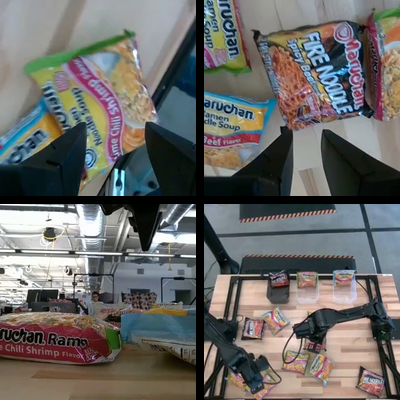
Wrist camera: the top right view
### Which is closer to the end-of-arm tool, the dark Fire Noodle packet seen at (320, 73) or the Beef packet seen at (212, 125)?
dark Fire Noodle packet

